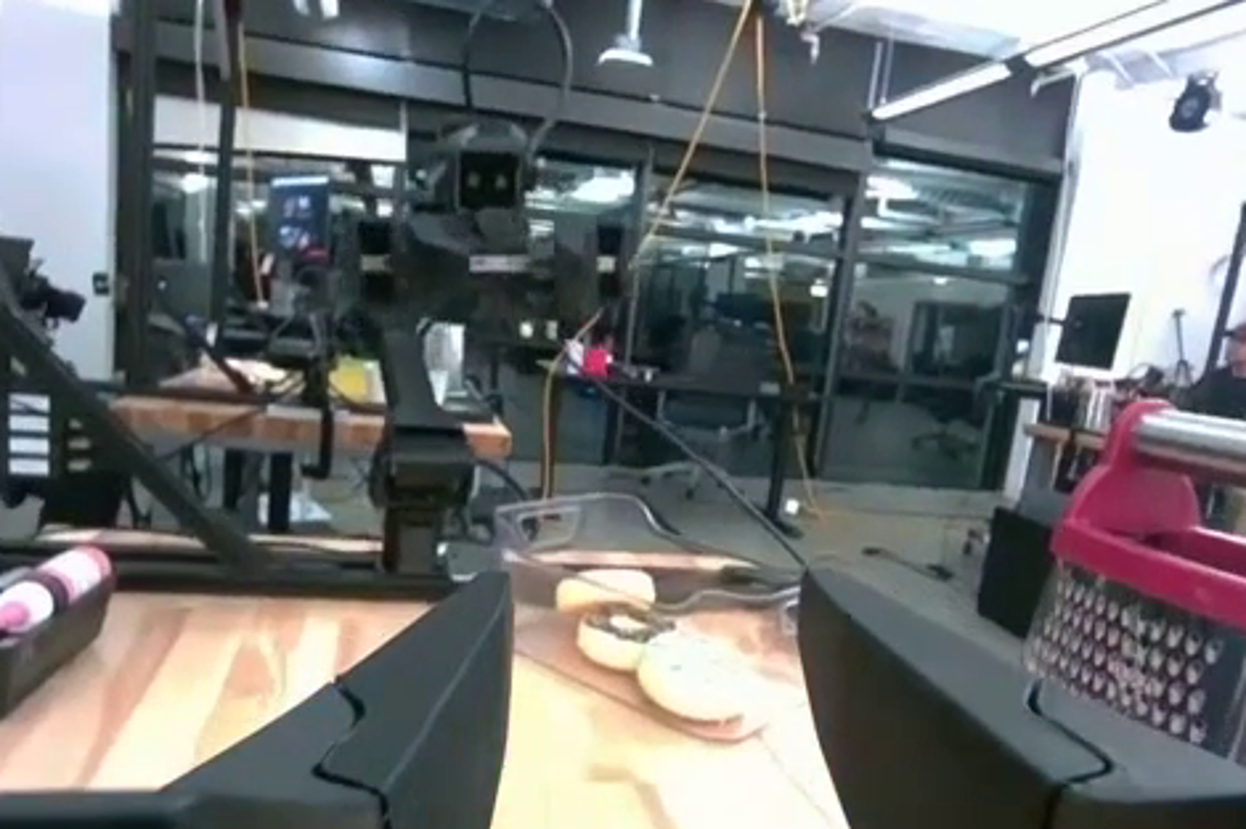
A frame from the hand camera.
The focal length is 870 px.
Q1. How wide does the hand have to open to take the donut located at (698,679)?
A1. 8.4 centimetres

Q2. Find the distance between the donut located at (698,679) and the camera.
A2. 59.3 centimetres

